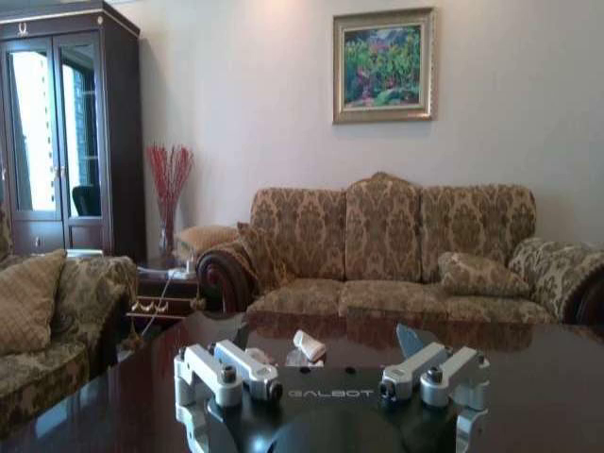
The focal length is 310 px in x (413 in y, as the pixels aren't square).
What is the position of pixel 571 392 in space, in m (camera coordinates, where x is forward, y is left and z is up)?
(0.730, -0.638, -0.288)

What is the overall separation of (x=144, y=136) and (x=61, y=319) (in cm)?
186.4

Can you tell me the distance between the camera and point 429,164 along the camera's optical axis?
7.917 feet

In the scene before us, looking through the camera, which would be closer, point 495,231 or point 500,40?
point 495,231

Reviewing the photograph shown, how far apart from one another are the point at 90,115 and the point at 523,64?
3396 millimetres

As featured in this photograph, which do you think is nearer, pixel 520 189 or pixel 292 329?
pixel 292 329

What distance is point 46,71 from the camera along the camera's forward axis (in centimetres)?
249.1

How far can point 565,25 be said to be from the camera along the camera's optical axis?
2.188 meters

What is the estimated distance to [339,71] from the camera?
247.6cm

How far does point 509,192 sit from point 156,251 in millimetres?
2923

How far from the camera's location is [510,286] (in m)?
1.613

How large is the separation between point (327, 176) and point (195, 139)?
47.85 inches

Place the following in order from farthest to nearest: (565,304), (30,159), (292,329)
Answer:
(30,159) → (565,304) → (292,329)

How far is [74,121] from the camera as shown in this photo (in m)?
2.493

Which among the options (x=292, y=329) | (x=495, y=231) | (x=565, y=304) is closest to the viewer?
(x=292, y=329)

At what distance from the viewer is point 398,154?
8.045 feet

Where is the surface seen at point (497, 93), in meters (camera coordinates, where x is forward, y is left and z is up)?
(2.296, -1.451, 0.788)

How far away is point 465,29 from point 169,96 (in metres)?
2.514

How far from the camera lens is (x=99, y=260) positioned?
56.41 inches

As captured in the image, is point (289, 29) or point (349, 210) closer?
point (349, 210)

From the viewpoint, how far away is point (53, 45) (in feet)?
8.048

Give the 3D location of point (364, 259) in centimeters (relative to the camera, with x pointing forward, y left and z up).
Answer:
(217.5, -41.7, -14.1)

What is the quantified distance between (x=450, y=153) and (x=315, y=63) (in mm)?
1211
